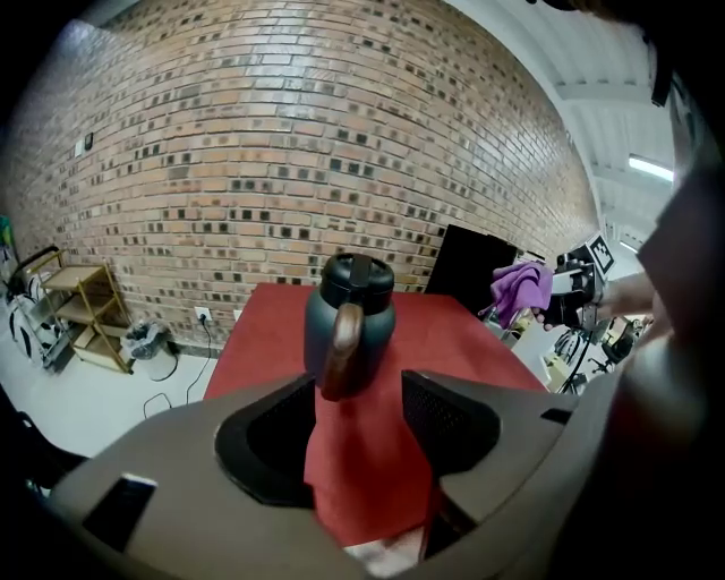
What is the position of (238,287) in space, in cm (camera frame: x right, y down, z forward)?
(-59.1, 1.8, 75.2)

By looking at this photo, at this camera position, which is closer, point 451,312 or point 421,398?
point 421,398

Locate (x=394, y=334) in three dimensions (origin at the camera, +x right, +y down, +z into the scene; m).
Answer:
(0.100, 0.137, 0.441)

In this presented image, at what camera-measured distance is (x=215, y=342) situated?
0.875m

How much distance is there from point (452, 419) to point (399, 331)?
16.76 inches

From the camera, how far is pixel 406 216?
776 mm

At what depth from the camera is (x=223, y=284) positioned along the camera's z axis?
2.383ft

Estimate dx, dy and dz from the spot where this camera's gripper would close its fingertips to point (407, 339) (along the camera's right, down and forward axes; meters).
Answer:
(0.125, 0.096, 0.324)

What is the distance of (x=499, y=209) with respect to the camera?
87.0 centimetres

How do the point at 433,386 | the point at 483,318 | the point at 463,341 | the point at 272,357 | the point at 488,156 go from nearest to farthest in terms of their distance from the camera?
the point at 433,386, the point at 272,357, the point at 463,341, the point at 483,318, the point at 488,156

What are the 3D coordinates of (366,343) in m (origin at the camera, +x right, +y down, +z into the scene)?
(0.011, 0.074, 0.201)

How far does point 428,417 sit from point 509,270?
11.98 inches

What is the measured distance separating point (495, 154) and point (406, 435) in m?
1.319

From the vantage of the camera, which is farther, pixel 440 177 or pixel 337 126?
pixel 440 177

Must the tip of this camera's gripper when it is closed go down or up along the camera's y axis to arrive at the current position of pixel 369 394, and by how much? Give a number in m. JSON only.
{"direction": "down", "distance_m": 0.149}

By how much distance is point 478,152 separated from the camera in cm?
67.0

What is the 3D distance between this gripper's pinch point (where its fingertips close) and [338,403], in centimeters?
21.1

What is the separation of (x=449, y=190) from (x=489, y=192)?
1.095 ft

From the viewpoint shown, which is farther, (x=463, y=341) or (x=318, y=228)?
(x=318, y=228)

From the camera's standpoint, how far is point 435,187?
2.400 feet

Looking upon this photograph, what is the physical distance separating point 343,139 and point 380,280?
0.677 metres

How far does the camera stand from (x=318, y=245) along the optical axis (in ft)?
2.464

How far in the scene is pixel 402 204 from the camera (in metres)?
0.743

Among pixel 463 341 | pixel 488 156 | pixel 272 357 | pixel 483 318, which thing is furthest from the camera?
pixel 488 156

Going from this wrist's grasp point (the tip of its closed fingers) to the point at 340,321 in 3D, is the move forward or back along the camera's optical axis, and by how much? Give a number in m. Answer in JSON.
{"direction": "forward", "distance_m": 0.039}

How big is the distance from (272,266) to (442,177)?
0.929 m

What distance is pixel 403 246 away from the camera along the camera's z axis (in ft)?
2.792
